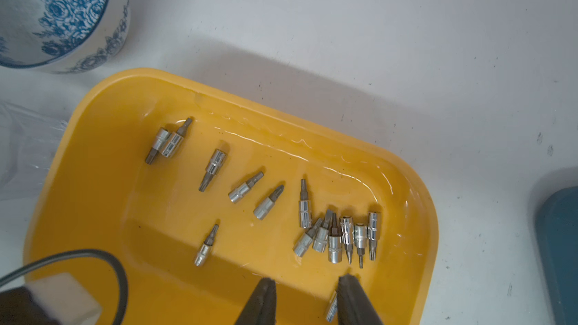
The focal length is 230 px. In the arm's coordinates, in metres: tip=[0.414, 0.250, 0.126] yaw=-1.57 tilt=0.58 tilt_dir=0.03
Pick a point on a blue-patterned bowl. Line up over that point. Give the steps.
Blue-patterned bowl: at (35, 1)
Where the gripper would land: (293, 227)
Error right in the picture ≈ -0.228 m
Error up in the picture ≈ 0.185 m
Picture right, in the arm's axes = (cos(yaw), sin(yaw)) = (cos(-1.57), sin(-1.57)) = (0.001, -1.000)
Picture up, in the arm's axes = (-sin(yaw), cos(yaw)) = (1.000, 0.001)
Move = error right · picture right + error up · picture up = -0.228 · (0.001, -1.000) + 0.185 · (1.000, 0.001) = (0.185, 0.228) m
Goal = tip + move = (0.414, 0.250) + (0.185, 0.228) = (0.599, 0.478) m
Length of the move = √(0.185² + 0.228²) = 0.294 m
Lined up before moving (within 0.02 m)? 0.294 ≥ 0.02, so no
